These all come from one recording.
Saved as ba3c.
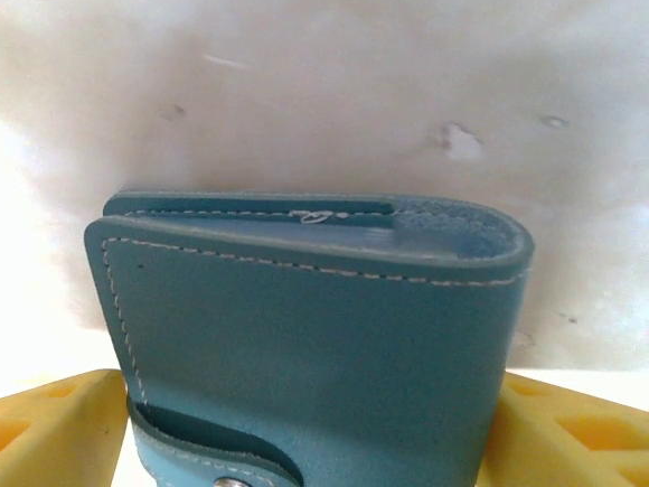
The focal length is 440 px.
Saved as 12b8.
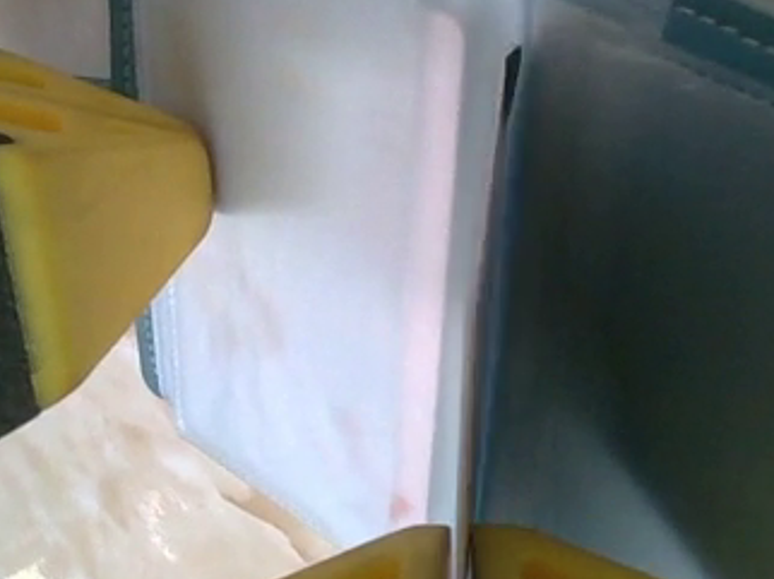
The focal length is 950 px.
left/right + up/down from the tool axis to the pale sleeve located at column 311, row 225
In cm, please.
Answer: left by 2.1 centimeters, up by 1.2 centimeters
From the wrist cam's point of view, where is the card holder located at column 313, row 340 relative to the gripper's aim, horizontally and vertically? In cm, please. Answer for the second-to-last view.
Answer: right by 0.3 centimeters, up by 2.5 centimeters
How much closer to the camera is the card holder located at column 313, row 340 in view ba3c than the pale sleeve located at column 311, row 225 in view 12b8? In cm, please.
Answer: 6.5 centimeters
